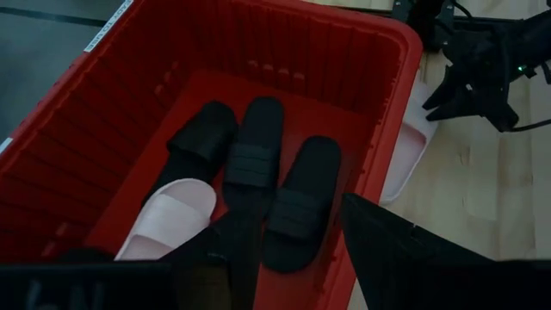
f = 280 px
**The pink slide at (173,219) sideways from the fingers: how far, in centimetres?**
15.7 centimetres to the left

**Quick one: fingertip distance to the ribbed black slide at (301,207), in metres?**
0.312 metres

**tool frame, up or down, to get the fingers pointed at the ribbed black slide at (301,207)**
Down

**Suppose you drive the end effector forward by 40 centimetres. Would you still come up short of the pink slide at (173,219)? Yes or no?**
No

